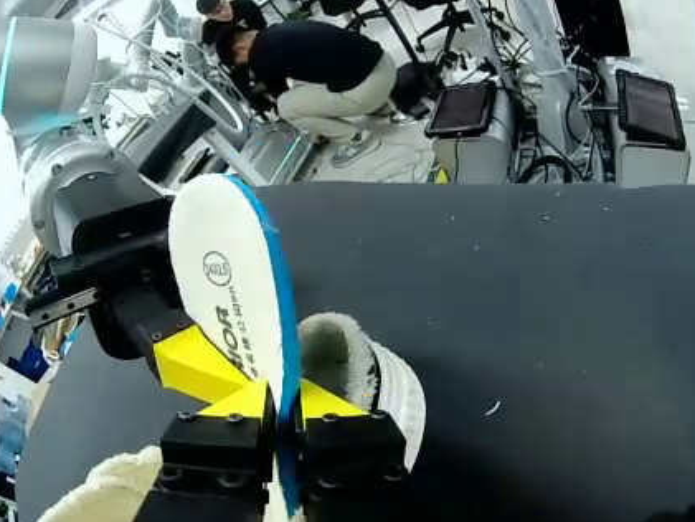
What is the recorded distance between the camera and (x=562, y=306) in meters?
0.147

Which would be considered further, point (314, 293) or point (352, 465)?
point (314, 293)

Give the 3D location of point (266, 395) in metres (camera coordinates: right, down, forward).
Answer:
(-0.023, 0.040, 0.096)

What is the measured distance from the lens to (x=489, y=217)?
0.199 metres

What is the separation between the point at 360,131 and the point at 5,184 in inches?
172.15

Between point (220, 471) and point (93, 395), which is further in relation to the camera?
point (93, 395)

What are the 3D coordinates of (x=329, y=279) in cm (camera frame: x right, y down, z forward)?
(-1.2, 1.3, 23.8)

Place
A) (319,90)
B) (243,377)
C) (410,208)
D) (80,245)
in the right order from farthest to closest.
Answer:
(319,90) > (410,208) > (80,245) > (243,377)

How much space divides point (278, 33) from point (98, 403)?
1.576 metres

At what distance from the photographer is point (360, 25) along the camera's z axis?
2.989 meters

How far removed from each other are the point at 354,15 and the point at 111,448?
3.923 metres

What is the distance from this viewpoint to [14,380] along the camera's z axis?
2119mm

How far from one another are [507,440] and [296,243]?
0.212m

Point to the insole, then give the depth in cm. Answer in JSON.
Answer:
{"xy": [225, 283], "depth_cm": 10.9}

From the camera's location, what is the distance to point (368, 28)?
9.733 ft

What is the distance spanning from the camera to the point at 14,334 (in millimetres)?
2653

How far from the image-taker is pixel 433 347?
0.173m

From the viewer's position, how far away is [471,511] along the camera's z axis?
11.5 centimetres
